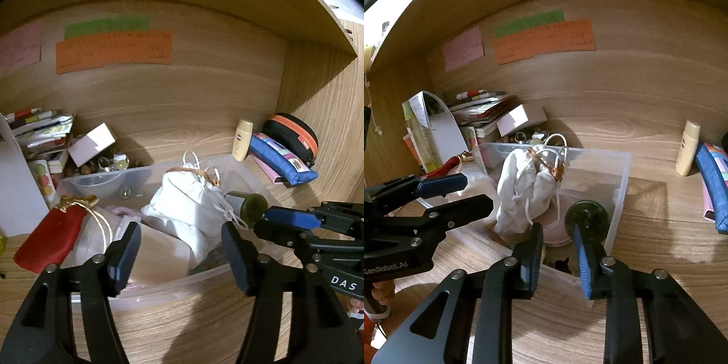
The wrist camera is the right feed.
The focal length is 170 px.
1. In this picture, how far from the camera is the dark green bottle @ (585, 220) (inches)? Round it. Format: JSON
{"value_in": 5}
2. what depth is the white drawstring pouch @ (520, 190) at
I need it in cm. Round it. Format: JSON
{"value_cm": 15}
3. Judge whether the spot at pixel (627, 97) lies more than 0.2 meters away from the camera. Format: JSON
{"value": true}
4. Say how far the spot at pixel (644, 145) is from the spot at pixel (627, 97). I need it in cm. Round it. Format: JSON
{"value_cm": 10}
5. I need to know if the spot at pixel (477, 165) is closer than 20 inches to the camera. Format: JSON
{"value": true}
